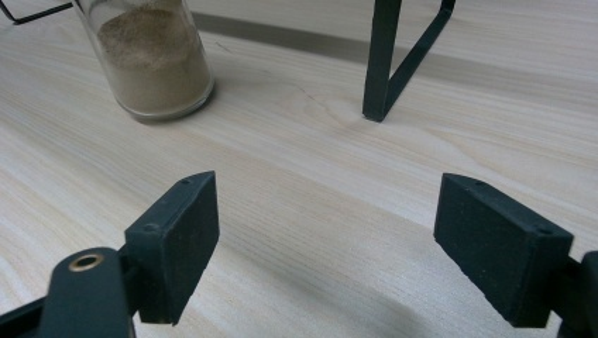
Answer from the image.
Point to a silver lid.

Not in the image

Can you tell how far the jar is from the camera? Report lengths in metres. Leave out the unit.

0.093

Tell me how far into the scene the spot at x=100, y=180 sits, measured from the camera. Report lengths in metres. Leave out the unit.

0.087

